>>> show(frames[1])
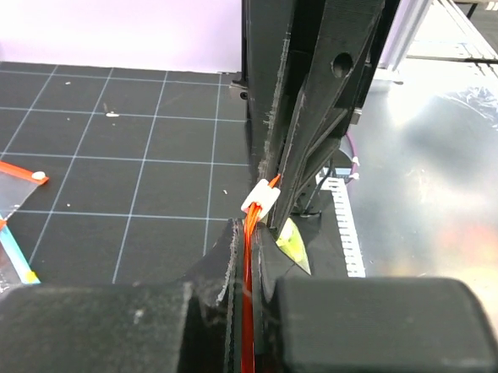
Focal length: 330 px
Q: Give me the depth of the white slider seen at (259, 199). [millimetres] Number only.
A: 139
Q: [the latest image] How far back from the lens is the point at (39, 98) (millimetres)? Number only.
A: 600
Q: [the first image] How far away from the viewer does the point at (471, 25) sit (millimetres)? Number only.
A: 889
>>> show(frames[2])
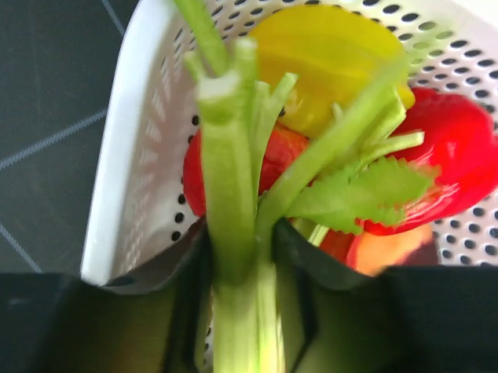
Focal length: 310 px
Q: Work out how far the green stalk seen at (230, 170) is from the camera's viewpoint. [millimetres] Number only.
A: 105
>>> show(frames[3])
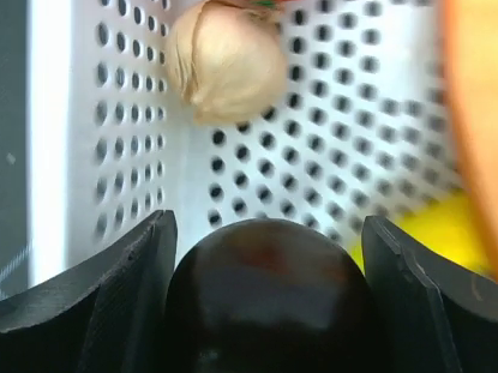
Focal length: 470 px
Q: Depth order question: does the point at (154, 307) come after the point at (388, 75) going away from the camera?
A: No.
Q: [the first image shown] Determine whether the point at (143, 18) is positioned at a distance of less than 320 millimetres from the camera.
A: No.
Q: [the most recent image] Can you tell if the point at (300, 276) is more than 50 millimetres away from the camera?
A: Yes.
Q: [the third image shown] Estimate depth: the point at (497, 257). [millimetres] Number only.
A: 158
